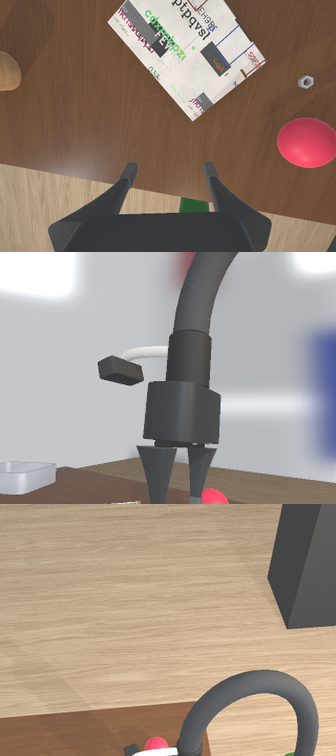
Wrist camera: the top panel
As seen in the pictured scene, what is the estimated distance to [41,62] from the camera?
0.232m

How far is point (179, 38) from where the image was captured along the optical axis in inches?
5.95

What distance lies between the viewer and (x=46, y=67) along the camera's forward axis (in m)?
0.233

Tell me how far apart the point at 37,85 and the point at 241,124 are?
0.279m

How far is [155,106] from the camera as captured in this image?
0.716ft

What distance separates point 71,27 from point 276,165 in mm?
319

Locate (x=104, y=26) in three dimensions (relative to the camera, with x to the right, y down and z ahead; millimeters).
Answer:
(-73, -119, 204)

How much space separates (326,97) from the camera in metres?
0.174

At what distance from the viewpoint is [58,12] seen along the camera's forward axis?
0.211 metres

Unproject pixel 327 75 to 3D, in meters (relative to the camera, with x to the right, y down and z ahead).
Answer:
(0.189, -0.060, 0.167)

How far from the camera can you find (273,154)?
0.204 metres

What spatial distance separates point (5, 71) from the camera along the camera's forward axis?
0.225 meters

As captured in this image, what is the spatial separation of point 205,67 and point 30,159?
298 mm

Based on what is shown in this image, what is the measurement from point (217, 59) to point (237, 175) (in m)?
0.162

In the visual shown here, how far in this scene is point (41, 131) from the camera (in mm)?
262

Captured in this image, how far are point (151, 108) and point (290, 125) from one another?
168 millimetres

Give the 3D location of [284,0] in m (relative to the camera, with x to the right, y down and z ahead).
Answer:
(0.126, -0.135, 0.159)

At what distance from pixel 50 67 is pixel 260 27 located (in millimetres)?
264
